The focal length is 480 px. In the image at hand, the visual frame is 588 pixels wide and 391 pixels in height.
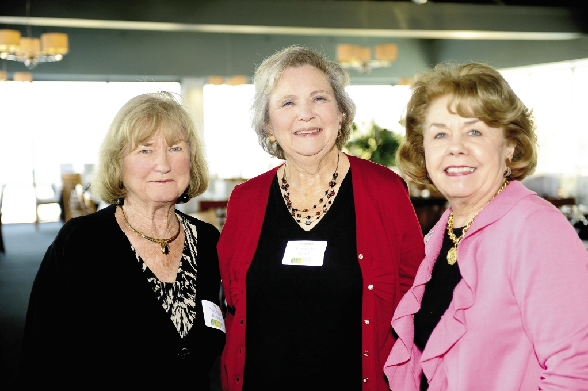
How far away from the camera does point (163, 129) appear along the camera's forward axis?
185 cm

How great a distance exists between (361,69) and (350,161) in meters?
9.61

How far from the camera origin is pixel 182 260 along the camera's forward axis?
1915 millimetres

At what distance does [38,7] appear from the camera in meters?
7.94

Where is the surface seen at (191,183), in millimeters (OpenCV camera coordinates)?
(-447, -51, 2082)

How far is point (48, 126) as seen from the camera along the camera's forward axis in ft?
41.5

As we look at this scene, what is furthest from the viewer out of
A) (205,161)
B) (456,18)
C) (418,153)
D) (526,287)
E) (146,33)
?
(146,33)

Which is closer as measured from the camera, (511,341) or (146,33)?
(511,341)

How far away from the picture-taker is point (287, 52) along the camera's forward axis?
76.9 inches

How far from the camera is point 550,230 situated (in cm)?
118

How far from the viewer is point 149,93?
1.92m

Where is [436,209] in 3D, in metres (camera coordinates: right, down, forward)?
(1.86, 0.18, 6.23)

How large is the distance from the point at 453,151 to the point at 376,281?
0.59 m

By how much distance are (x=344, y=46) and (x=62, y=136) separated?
810cm

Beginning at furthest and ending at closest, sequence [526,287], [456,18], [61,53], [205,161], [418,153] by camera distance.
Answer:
[456,18], [61,53], [205,161], [418,153], [526,287]

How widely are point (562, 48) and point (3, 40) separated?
11229mm

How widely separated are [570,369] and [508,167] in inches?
23.5

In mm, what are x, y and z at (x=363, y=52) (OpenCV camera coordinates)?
(1421, -2943, 9805)

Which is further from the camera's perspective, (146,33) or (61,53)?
(146,33)

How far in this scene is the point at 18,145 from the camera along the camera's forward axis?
12195mm

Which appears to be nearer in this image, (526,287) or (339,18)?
(526,287)

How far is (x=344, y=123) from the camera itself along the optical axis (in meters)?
2.12

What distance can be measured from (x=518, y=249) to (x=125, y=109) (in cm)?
145
